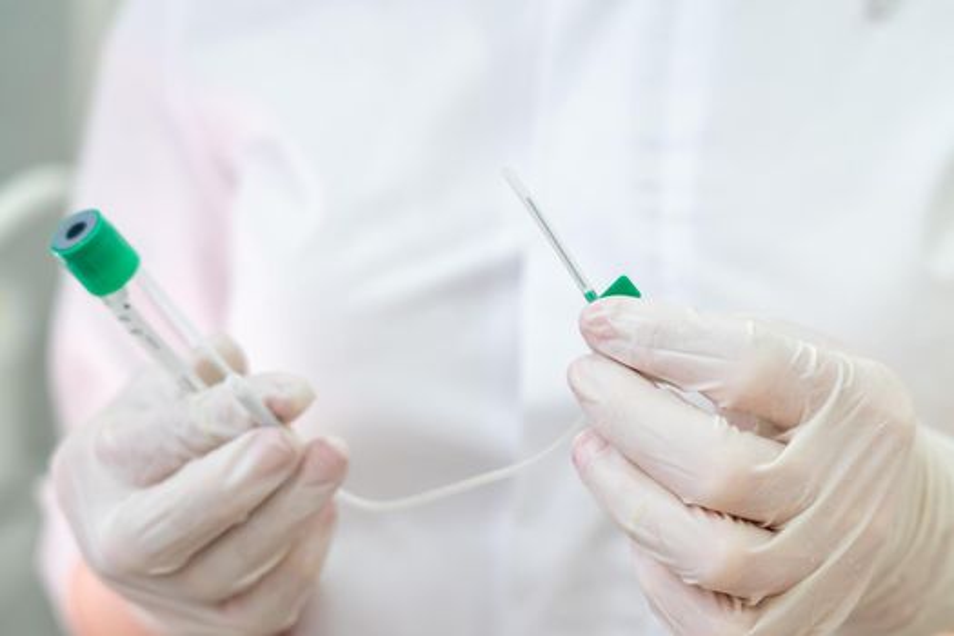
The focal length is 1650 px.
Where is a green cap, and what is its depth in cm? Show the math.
Pixel: (95, 253)
Edge pixels: (64, 218), (126, 282)
Span in pixels = √((126 - 64)² + (282 - 218)²) = 89 px
Actual span ≈ 2.5 cm
Depth = focal length · actual span / span in pixels = 1650 · 2.5 / 89 = 46.3 cm
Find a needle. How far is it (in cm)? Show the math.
Pixel: (549, 233)
Edge pixels: (506, 168), (593, 300)
Span in pixels = √((593 - 506)² + (300 - 168)²) = 158 px
Actual span ≈ 4.5 cm
Depth = focal length · actual span / span in pixels = 1650 · 4.5 / 158 = 47.0 cm
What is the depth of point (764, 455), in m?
0.471
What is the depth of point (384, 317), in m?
0.563
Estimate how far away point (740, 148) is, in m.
0.532
